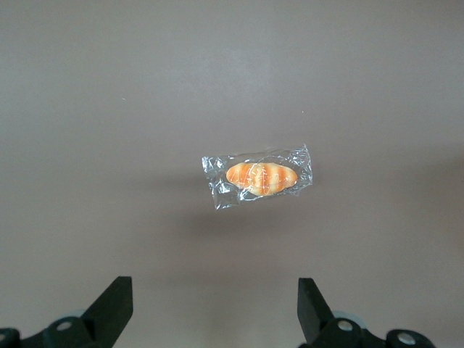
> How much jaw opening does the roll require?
Around 6.2 cm
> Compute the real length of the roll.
Around 13.3 cm
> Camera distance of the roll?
Around 51.9 cm
